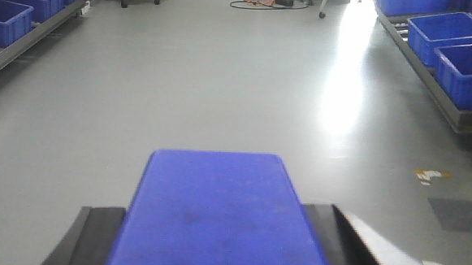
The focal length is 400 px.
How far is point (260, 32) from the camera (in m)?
3.21
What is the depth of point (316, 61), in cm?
269.5
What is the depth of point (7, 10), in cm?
255.0
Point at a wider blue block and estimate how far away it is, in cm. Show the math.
Location: (216, 252)
Endpoints: (115, 241), (316, 241)
Apparent span = 316 - 115 = 201 px
True span: about 4.1 cm
Depth = focal length * true span / apparent span = 400 * 4.1 / 201 = 8.2 cm
